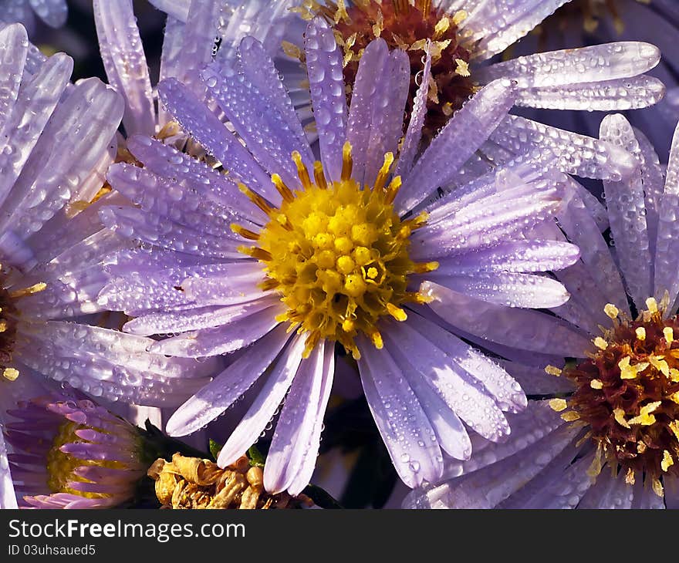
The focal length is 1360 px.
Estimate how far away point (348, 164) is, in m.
0.09
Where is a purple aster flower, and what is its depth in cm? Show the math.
Location: (331, 254)
Opposite edges: (115, 166), (524, 397)
Size in pixels = √((524 − 115)² + (397 − 166)²) = 470 px
Real size ≈ 3.0 cm
Distance = focal length × real size ÷ size in pixels = 1360 × 3.0 ÷ 470 = 8.7 cm
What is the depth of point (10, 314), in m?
0.09
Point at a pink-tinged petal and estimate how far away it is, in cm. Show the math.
Location: (629, 214)
Opposite edges: (615, 114), (641, 308)
Size in pixels = √((641 − 615)² + (308 − 114)²) = 196 px
Real size ≈ 1.3 cm
Distance = focal length × real size ÷ size in pixels = 1360 × 1.3 ÷ 196 = 9.0 cm
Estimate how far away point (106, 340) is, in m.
0.09
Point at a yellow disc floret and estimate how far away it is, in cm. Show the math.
Location: (337, 254)
Opposite edges: (317, 163), (359, 355)
Size in pixels = √((359 − 317)² + (355 − 163)²) = 197 px
Real size ≈ 1.3 cm
Distance = focal length × real size ÷ size in pixels = 1360 × 1.3 ÷ 197 = 9.0 cm
